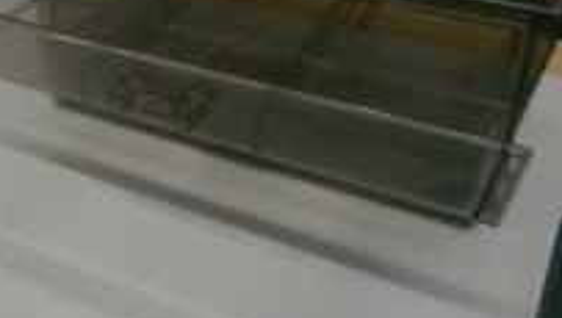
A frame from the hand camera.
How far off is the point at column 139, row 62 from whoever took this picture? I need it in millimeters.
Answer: 205 millimeters.
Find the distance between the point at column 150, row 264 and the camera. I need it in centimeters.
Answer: 25.5 centimeters, roughly.
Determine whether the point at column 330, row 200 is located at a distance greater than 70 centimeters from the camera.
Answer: no
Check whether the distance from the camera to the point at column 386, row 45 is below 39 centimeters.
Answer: yes
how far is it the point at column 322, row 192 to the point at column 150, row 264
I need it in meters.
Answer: roughly 0.094 meters
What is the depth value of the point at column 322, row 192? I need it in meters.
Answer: Somewhere near 0.303 meters.
